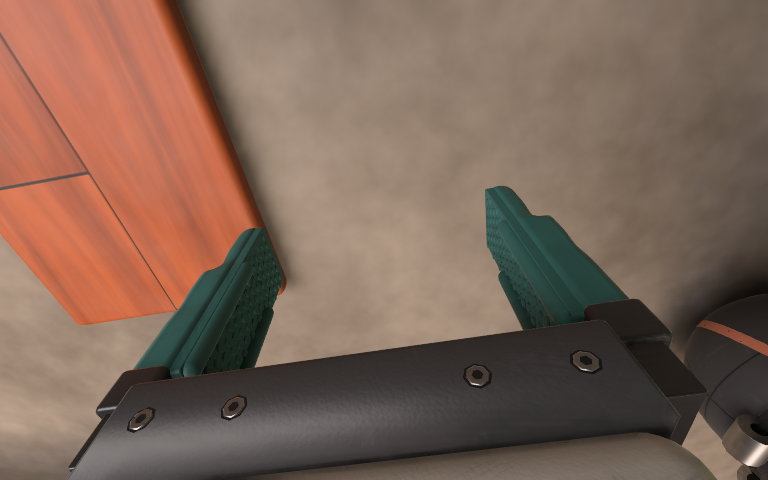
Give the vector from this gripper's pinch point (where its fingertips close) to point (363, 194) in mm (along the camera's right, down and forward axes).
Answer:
(-16, -39, 160)

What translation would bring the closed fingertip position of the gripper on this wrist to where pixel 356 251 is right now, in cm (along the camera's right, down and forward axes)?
(-2.5, 1.3, 19.1)

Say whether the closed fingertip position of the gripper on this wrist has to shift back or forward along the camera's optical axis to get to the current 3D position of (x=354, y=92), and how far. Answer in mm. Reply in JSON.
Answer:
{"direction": "forward", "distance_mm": 116}

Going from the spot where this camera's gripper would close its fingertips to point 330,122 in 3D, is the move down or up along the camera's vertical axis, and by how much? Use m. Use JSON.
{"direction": "up", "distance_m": 0.093}

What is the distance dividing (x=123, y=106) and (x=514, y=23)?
0.29 meters

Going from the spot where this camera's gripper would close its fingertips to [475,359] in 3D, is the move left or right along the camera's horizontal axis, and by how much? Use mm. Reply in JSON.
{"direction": "right", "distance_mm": 19}

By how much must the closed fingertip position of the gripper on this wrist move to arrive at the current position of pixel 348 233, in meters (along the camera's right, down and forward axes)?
(-0.031, -0.004, 0.180)

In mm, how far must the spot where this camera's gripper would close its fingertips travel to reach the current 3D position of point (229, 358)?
75

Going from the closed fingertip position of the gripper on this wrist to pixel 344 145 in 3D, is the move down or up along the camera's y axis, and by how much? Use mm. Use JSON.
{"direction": "up", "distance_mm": 77}

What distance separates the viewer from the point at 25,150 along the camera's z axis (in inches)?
10.25

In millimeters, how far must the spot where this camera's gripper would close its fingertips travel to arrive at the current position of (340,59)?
171

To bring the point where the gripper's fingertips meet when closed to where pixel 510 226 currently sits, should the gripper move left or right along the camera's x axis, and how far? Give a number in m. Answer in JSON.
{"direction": "right", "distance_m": 0.045}

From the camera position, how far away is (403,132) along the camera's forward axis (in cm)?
28.6

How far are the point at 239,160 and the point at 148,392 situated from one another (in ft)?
0.82

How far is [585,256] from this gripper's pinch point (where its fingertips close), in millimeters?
83

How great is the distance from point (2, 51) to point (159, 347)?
0.28 m

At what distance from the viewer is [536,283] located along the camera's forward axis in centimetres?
9.2

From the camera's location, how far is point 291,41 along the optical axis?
0.823 feet

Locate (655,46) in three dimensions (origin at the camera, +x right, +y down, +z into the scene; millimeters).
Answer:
(203, -145, 259)

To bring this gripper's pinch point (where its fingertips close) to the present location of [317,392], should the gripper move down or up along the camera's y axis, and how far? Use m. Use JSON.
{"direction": "down", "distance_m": 0.029}
